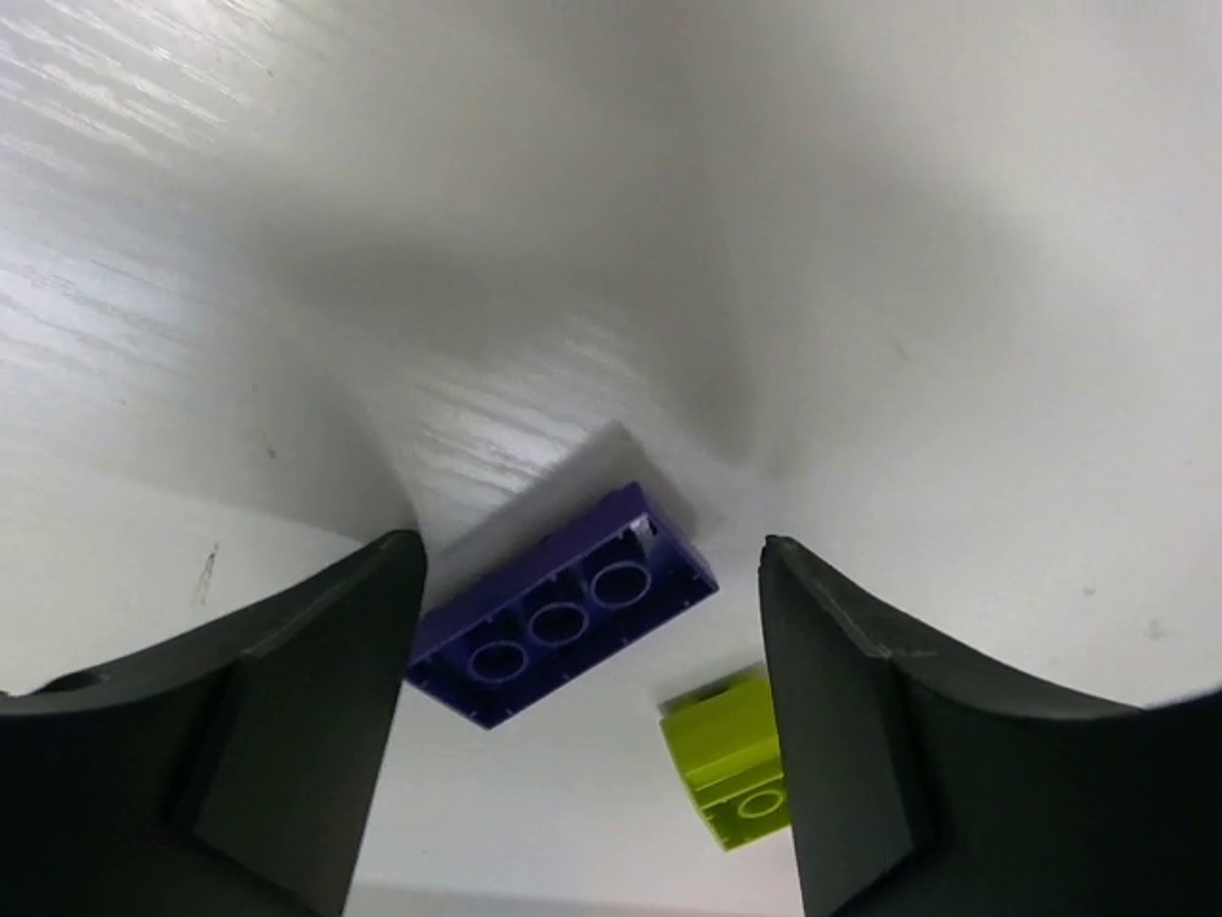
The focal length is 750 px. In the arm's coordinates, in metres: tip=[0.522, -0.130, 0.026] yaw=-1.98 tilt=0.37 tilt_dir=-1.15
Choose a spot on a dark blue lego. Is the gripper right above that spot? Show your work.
Dark blue lego: pixel (608, 577)
Spot straight below the gripper: (579, 546)
Offset right in the image ≈ 0.007 m
Offset up in the image ≈ -0.013 m
Image right, in the arm's axes = (cos(yaw), sin(yaw)) = (cos(-1.98), sin(-1.98)) = (-0.398, -0.917)
Image up, in the arm's axes = (-sin(yaw), cos(yaw)) = (0.917, -0.398)
Move = offset right · image right + offset up · image up = 0.007 · (-0.398, -0.917) + (-0.013) · (0.917, -0.398) = (-0.015, -0.001) m
Goal = tip + move = (0.522, -0.130) + (-0.015, -0.001) = (0.507, -0.131) m
Length of the move = √((-0.015)² + (-0.001)²) = 0.015 m
Lined up (within 0.02 m)? 0.015 < 0.02, so yes
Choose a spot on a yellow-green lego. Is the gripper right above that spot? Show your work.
Yellow-green lego: pixel (722, 744)
Spot straight below the gripper: (579, 546)
Offset right in the image ≈ 0.036 m
Offset up in the image ≈ -0.073 m
Image right, in the arm's axes = (cos(yaw), sin(yaw)) = (cos(-1.98), sin(-1.98)) = (-0.398, -0.917)
Image up, in the arm's axes = (-sin(yaw), cos(yaw)) = (0.917, -0.398)
Move = offset right · image right + offset up · image up = 0.036 · (-0.398, -0.917) + (-0.073) · (0.917, -0.398) = (-0.081, -0.004) m
Goal = tip + move = (0.522, -0.130) + (-0.081, -0.004) = (0.441, -0.134) m
Length of the move = √((-0.081)² + (-0.004)²) = 0.081 m
Lined up (within 0.02 m)? 0.081 ≥ 0.02, so no
